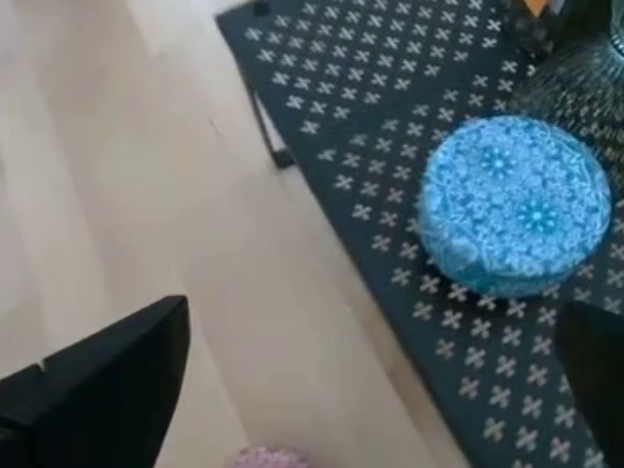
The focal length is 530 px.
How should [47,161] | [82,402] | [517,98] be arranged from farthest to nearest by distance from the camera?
[47,161]
[517,98]
[82,402]

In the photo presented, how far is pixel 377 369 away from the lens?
1.076ft

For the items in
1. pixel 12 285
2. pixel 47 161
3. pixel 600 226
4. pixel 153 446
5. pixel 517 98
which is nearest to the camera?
pixel 153 446

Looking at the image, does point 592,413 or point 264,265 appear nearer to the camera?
point 592,413

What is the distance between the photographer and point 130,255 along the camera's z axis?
37.7 cm

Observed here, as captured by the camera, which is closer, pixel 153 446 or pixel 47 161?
pixel 153 446

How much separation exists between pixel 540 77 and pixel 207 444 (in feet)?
0.892

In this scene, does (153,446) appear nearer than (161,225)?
Yes

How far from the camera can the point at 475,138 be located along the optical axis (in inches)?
7.32

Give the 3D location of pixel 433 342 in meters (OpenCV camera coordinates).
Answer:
(0.046, 0.041, 0.198)

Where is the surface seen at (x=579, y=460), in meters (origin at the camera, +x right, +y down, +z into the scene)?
(0.092, 0.078, 0.176)

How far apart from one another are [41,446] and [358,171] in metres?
0.183

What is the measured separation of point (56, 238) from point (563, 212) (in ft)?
1.140

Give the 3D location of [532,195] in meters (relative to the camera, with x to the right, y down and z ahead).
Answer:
(0.075, -0.013, 0.176)

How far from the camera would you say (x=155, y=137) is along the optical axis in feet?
1.362

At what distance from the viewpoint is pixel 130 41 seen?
456 millimetres

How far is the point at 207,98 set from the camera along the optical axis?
42.4 cm

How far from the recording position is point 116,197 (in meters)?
0.398

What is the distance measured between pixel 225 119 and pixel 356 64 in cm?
18.5

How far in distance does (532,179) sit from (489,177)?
0.014 meters

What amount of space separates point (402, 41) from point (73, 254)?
0.273 m

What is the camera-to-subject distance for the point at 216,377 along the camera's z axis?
0.337 m

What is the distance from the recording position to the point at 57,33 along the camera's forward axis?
0.470 meters
